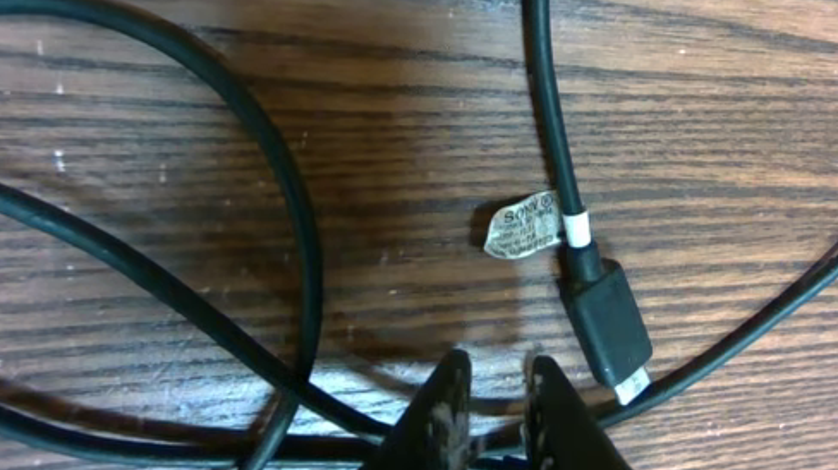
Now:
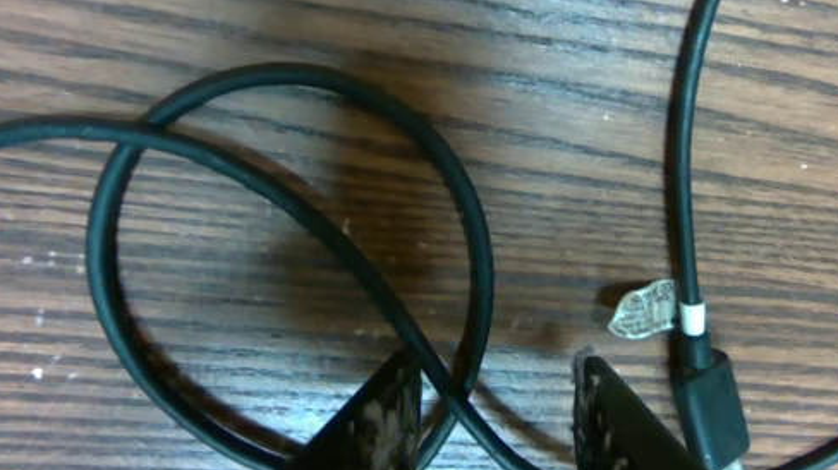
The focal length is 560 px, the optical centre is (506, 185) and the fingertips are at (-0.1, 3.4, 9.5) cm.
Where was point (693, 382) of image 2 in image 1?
[583, 296]
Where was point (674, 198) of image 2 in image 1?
[539, 98]
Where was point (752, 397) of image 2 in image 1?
[655, 303]
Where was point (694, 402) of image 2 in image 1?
[588, 316]
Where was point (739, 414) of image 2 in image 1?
[638, 322]
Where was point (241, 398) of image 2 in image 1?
[79, 381]
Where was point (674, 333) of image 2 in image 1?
[561, 248]
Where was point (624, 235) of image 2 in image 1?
[491, 148]
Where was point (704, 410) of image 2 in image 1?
[599, 323]
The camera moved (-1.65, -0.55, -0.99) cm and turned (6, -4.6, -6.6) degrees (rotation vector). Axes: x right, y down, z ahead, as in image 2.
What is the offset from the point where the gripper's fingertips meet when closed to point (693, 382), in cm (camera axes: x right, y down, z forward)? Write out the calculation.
Match in image 1: (583, 296)
Lens distortion: small
With the camera's turn undone = (583, 296) rotated by (-6, 4.6, 6.6) degrees = (615, 372)
Parallax in x = 615 - 693 = -78 px
Pixels from centre = 615 - 506 = 109 px
Depth = (focal length · move right - pixels from centre · move ahead) / parallax = (560 · (-1.65) - 109 · (-0.99)) / (-78) = (-924 - (-107.91)) / (-78) = -816.09 / (-78) = 10.5 cm
Right of the camera = (x - centre x) · depth / focal length = (693 - 506) · 10.5 / 560 = 3.5 cm
Down from the camera = (y - centre y) · depth / focal length = (382 - 185) · 10.5 / 560 = 3.7 cm
From the fingertips = (right, down, depth) - fingertips = (3.5, 3.7, 10.5) - (-0.1, 3.4, 9.5) = (3.6, 0.3, 1.0) cm
Would closing now pinch that exact spot? maybe
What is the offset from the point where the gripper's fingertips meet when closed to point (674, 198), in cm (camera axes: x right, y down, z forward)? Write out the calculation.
Match in image 1: (539, 98)
Lens distortion: small
With the camera's turn undone = (539, 98) rotated by (-6, 4.6, 6.6) degrees = (590, 164)
Parallax in x = 590 - 674 = -84 px
Pixels from centre = 590 - 506 = 84 px
Depth = (focal length · move right - pixels from centre · move ahead) / parallax = (560 · (-1.65) - 84 · (-0.99)) / (-84) = (-924 - (-83.16)) / (-84) = -840.84 / (-84) = 10.0 cm
Right of the camera = (x - centre x) · depth / focal length = (674 - 506) · 10.0 / 560 = 3.0 cm
Down from the camera = (y - centre y) · depth / focal length = (198 - 185) · 10.0 / 560 = 0.2 cm
From the fingertips = (right, down, depth) - fingertips = (3.0, 0.2, 10.0) - (-0.1, 3.4, 9.5) = (3.1, -3.2, 0.5) cm
Would closing now pinch that exact spot? no
